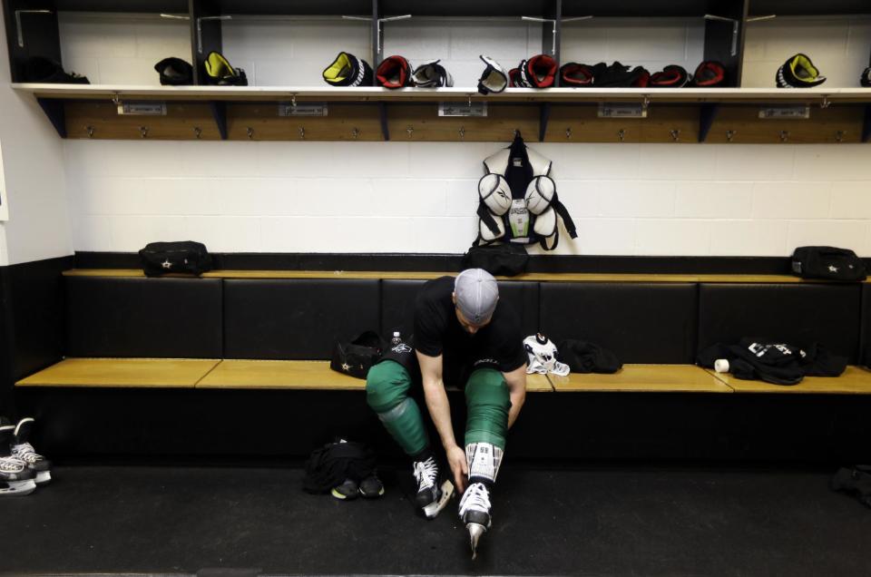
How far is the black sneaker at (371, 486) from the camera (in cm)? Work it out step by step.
Edges: (358, 487), (384, 487)
Physical size parallel to the image plane ~ 10.9 cm
Size in pixels = 384 - 358 = 26 px
Focal length ~ 570 px
Distance from the camera = focal length * physical size / size in pixels = 570 * 10.9 / 26 = 239.0 cm
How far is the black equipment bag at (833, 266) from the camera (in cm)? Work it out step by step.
Edges: (790, 260), (866, 266)
Physical size parallel to the image plane ~ 39.2 cm
Size in pixels = sqrt((866 - 790)**2 + (266 - 260)**2) = 76 px
Distance from the camera = focal length * physical size / size in pixels = 570 * 39.2 / 76 = 294.0 cm
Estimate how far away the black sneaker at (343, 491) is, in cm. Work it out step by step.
Edges: (330, 490), (359, 490)
Physical size parallel to the image plane ~ 12.0 cm
Size in pixels = 359 - 330 = 29 px
Distance from the camera = focal length * physical size / size in pixels = 570 * 12.0 / 29 = 235.9 cm
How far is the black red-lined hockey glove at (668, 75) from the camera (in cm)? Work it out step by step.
Edges: (650, 76), (689, 76)
Physical size parallel to the image plane ~ 19.2 cm
Size in pixels = 689 - 650 = 39 px
Distance from the camera = focal length * physical size / size in pixels = 570 * 19.2 / 39 = 280.6 cm
